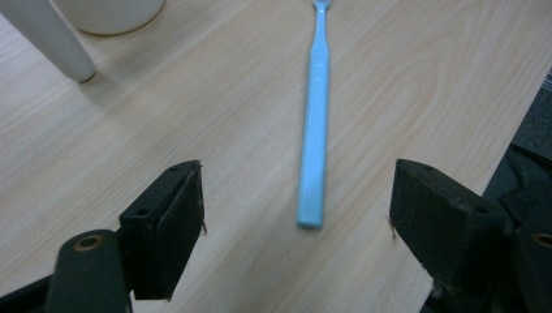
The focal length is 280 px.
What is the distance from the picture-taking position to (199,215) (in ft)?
0.310

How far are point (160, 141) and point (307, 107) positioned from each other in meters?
0.085

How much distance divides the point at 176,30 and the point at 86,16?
2.05 inches

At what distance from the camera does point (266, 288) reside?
12.7 centimetres

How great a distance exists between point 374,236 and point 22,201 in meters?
0.177

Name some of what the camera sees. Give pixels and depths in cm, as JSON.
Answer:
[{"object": "toothbrush", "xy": [314, 123], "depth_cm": 15.8}, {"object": "mug handle", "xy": [50, 39], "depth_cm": 13.9}]

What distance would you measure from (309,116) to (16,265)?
6.24 inches

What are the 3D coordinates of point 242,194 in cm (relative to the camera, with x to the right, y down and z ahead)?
(-1.7, 2.0, 14.6)

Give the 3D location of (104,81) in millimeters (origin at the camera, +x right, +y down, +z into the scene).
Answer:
(-106, -46, 174)

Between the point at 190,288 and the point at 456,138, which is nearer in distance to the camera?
the point at 190,288

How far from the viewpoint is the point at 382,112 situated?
0.169 metres

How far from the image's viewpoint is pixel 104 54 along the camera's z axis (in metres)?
0.183

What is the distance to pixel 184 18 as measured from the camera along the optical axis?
0.649 ft

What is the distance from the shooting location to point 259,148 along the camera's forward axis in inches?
6.18

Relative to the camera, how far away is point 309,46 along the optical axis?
0.190 m

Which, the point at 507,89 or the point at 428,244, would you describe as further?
the point at 507,89

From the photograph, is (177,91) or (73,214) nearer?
(73,214)

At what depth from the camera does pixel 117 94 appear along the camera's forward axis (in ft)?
0.558
